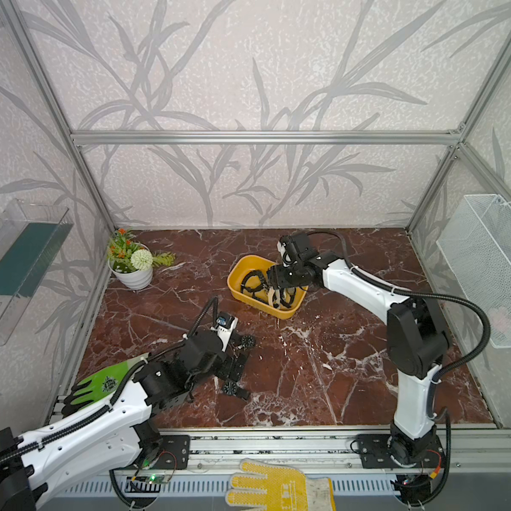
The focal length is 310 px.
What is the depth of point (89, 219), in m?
1.123
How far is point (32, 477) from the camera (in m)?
0.413
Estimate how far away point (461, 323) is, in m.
0.996
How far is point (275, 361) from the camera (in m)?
0.900
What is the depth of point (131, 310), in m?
1.006
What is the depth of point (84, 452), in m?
0.482
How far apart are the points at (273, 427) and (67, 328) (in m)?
0.689
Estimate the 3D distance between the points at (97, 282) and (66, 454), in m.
0.759
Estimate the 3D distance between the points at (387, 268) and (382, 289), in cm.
60.0
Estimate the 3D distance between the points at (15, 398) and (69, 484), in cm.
37.6
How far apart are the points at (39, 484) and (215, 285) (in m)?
0.688
